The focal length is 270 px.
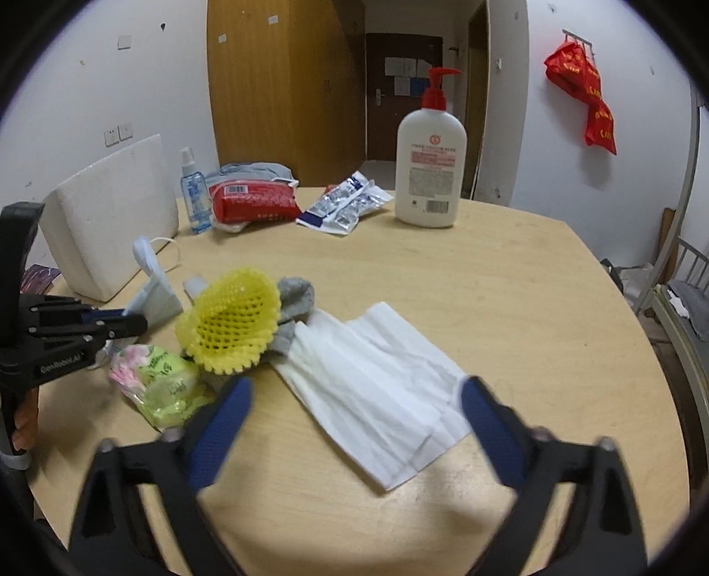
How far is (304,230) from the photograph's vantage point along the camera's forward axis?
0.32m

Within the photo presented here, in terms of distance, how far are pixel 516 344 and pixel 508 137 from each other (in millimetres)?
1618

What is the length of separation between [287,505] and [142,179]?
382mm

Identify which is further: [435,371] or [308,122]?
[308,122]

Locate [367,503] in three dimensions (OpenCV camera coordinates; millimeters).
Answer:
(6, 102, 110)

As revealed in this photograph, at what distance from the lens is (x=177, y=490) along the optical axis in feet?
0.14

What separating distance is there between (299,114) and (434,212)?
153.9 cm

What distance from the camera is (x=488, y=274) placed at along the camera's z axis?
0.25 metres

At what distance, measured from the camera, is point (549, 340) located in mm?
185

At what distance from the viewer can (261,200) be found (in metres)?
0.31

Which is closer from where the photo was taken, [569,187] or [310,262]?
[310,262]

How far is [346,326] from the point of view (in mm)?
197

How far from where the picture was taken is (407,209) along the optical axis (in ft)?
1.03

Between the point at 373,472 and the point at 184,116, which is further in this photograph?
the point at 184,116

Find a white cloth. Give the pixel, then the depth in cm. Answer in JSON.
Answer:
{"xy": [377, 381], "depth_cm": 14.5}

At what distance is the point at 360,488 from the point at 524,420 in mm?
110

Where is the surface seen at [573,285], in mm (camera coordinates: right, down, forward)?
(252, -19, 240)

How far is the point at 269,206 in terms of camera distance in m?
0.32

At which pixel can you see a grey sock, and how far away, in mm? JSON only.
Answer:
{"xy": [295, 295], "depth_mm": 191}
